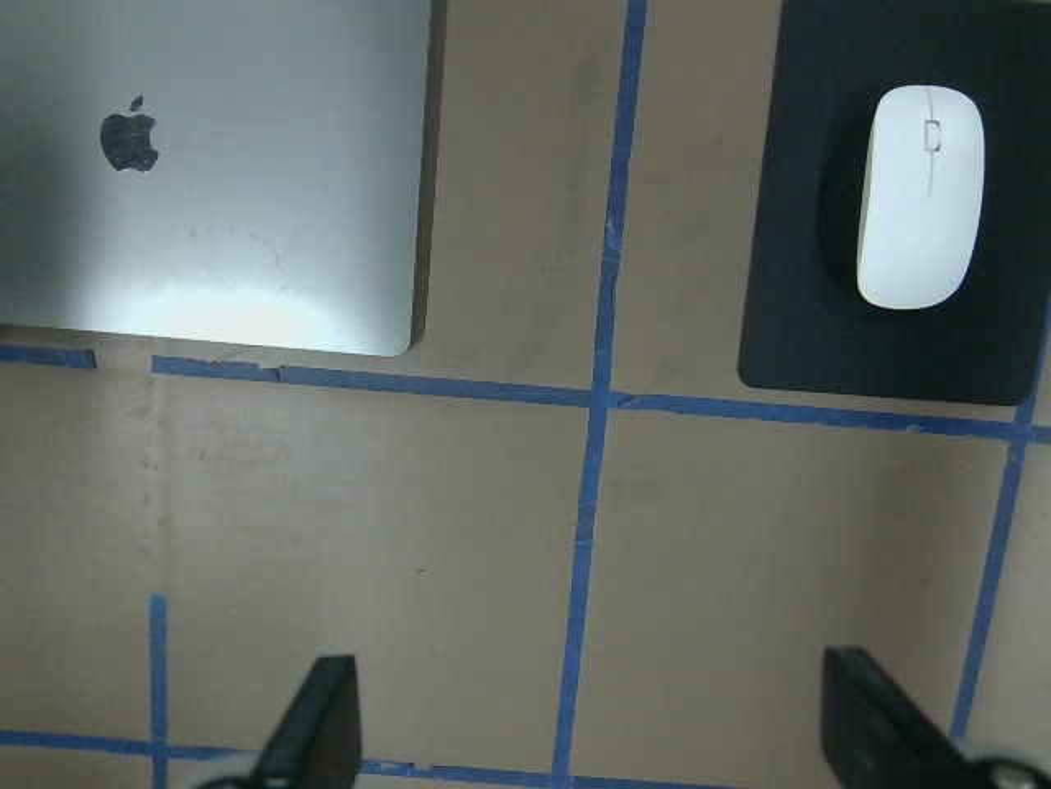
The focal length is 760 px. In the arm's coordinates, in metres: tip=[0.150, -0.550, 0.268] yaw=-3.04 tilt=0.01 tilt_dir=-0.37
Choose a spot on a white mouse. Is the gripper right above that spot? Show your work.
White mouse: at (925, 171)
Where the gripper would land: (555, 445)
Gap right in the picture: about 0.186 m
Gap up in the picture: about 0.141 m
Picture right, in the arm's axes = (cos(yaw), sin(yaw)) = (cos(-3.04), sin(-3.04)) = (-0.995, -0.101)
Picture up, in the arm's axes = (-sin(yaw), cos(yaw)) = (0.101, -0.995)
Move = gap right * picture right + gap up * picture up = 0.186 * (-0.995, -0.101) + 0.141 * (0.101, -0.995) = (-0.171, -0.159) m
New position = tip + move = (0.150, -0.550) + (-0.171, -0.159) = (-0.021, -0.709) m
Distance to move = sqrt((-0.171)^2 + (-0.159)^2) = 0.233 m
Lined up (within 0.02 m)? 0.233 >= 0.02, so no
